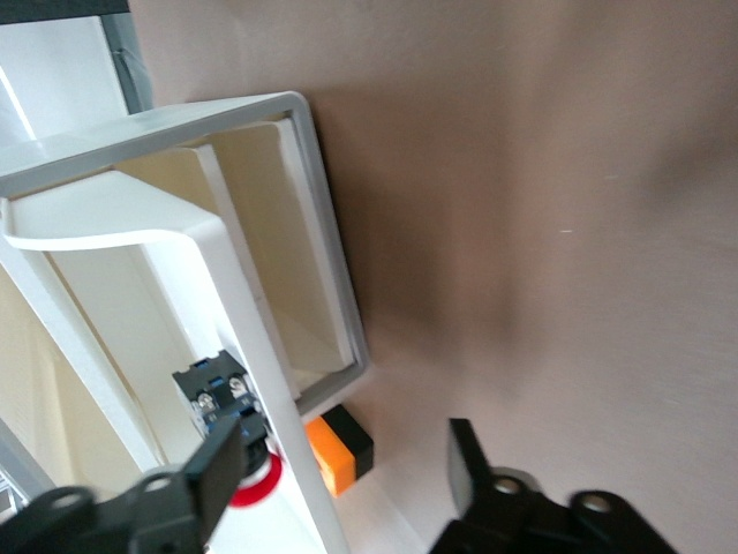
Prompt: So how far away from us is pixel (x=408, y=364) in this picture? (in metres)
Response: 0.403 m

Prompt: Which is closer to where the photo was taken from, pixel (x=506, y=105) or the pulled-out white tray drawer located at (x=313, y=231)?
Response: pixel (x=506, y=105)

Prompt: What's the distance to pixel (x=682, y=345) from the camera position? (in metres)
Response: 0.196 m

Prompt: Which is closer: pixel (x=226, y=314), pixel (x=691, y=197)?
Response: pixel (x=691, y=197)

Prompt: How far is pixel (x=505, y=154) from me, looking through this camera? (in metres)
Response: 0.229 m

Prompt: Next, the distance between the pulled-out white tray drawer located at (x=313, y=231) and pixel (x=408, y=364). (in metres)
Response: 0.146 m

